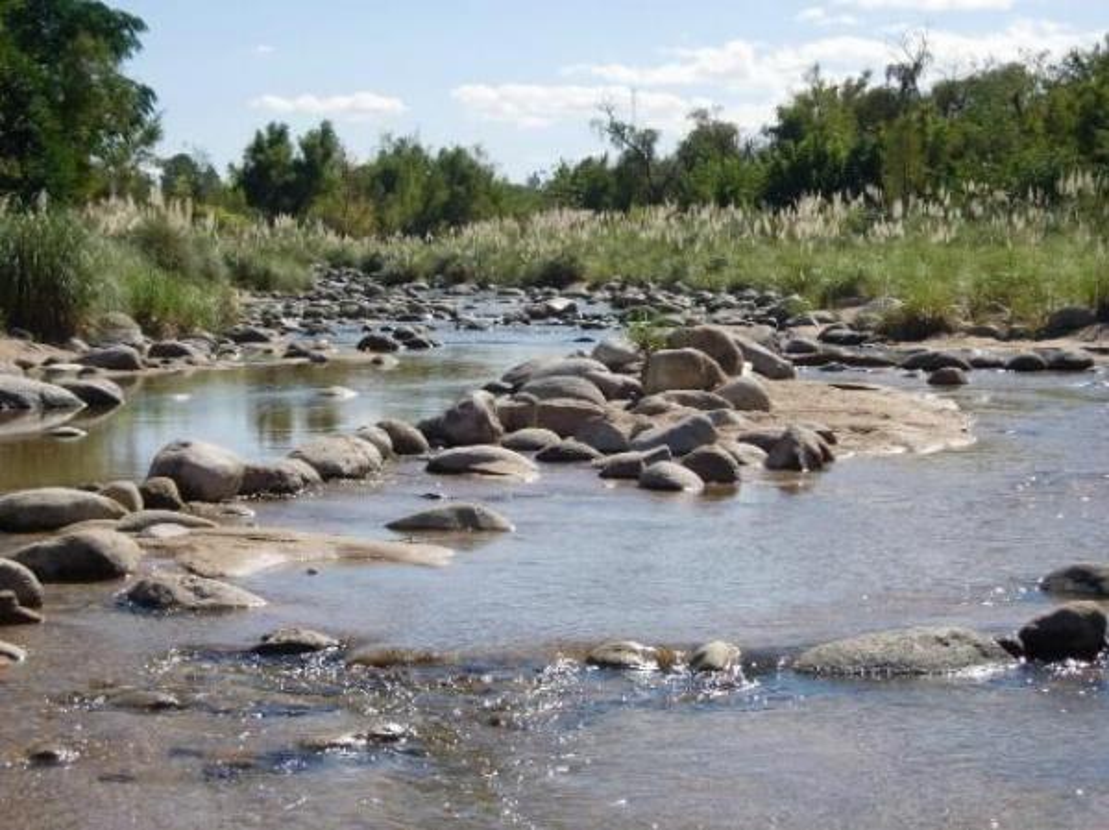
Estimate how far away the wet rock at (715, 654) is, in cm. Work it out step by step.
Edge pixels: (690, 654), (741, 658)
Physical size ≈ 14.5 cm
Size in pixels = √((741 - 690)² + (658 - 654)²) = 51 px
Focal length ≈ 1810 px
Distance from the camera = focal length · physical size / size in pixels = 1810 · 14.5 / 51 = 514.6 cm
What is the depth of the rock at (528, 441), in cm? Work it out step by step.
Edge pixels: (501, 439), (561, 439)
Physical size ≈ 33.7 cm
Size in pixels = 561 - 501 = 60 px
Distance from the camera = focal length · physical size / size in pixels = 1810 · 33.7 / 60 = 1016.6 cm
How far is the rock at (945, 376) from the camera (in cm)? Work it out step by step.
Edge pixels: (927, 378), (968, 378)
Physical size ≈ 31.7 cm
Size in pixels = 968 - 927 = 41 px
Distance from the camera = focal length · physical size / size in pixels = 1810 · 31.7 / 41 = 1399.4 cm
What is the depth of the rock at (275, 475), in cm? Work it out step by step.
Edge pixels: (242, 481), (321, 478)
Physical size ≈ 36.3 cm
Size in pixels = √((321 - 242)² + (481 - 478)²) = 79 px
Distance from the camera = focal length · physical size / size in pixels = 1810 · 36.3 / 79 = 831.7 cm
